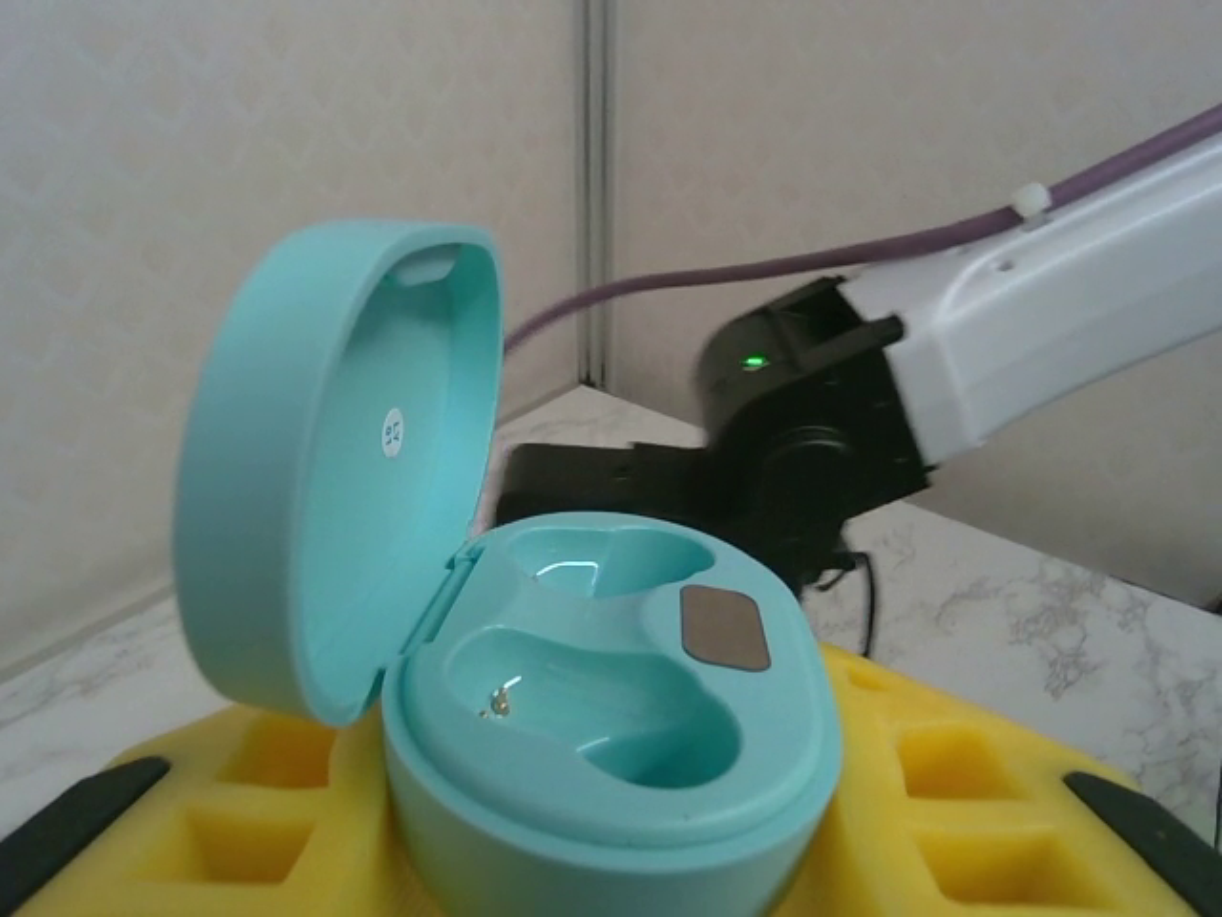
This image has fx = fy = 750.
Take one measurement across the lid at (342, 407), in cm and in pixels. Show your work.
Real size: about 3.7 cm
Edge pixels: (290, 709), (375, 219)
Apparent size = sqrt((375 - 290)^2 + (709 - 219)^2) = 497 px
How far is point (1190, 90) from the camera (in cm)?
55.3
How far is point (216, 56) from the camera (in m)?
0.54
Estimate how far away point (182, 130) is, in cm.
53.6
